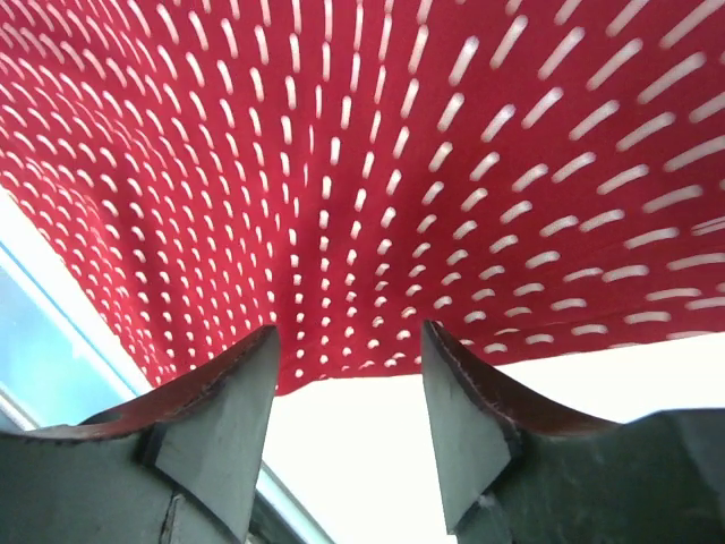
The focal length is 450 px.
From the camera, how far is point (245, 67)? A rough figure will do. Its depth is about 0.15 m.
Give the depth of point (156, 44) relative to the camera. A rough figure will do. Somewhere near 0.16 m.
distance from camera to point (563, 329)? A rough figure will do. 0.14 m.
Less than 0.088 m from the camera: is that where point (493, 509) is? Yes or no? yes
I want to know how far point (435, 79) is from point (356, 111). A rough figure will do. They're about 0.03 m apart.
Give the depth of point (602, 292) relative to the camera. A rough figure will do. The camera is 0.13 m from point (602, 292).
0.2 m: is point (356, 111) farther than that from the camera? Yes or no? no
